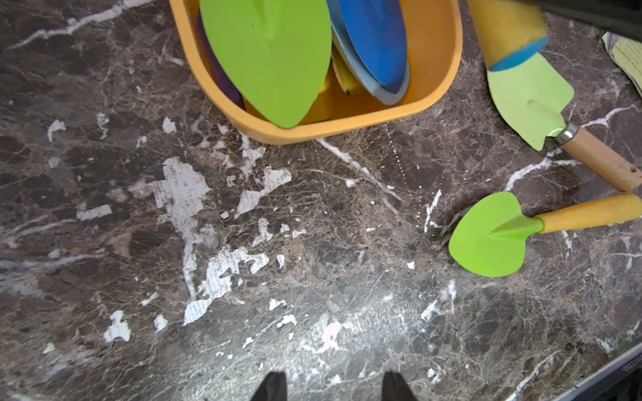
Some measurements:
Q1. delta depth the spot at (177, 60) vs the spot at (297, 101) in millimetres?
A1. approx. 43 mm

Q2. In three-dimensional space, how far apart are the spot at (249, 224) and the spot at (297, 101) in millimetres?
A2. approx. 89 mm

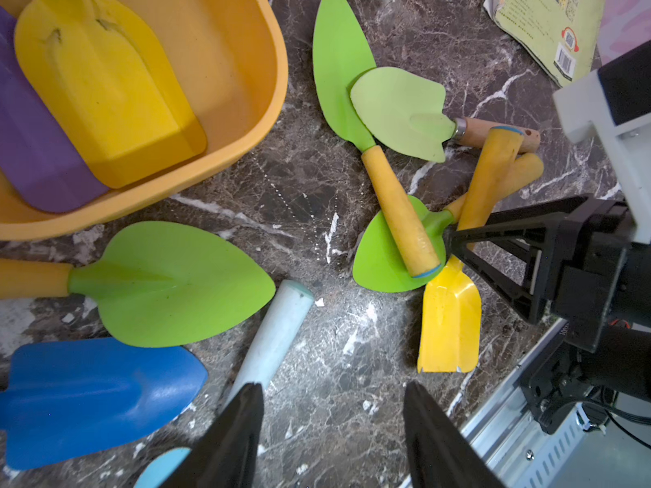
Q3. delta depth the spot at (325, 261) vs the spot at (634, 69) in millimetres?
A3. approx. 88 mm

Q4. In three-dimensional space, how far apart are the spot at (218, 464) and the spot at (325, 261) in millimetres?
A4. approx. 159 mm

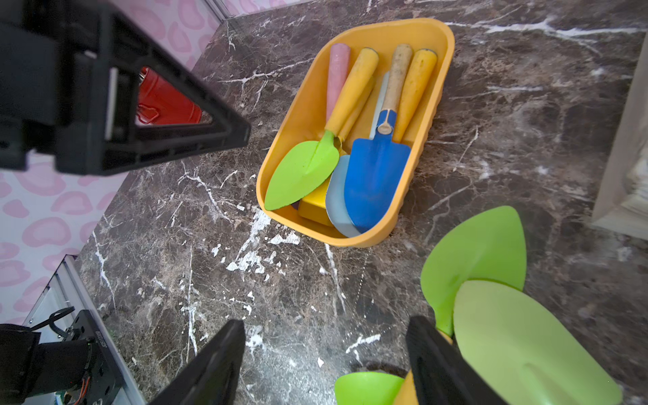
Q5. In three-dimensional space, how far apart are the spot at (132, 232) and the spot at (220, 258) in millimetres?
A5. approx. 273 mm

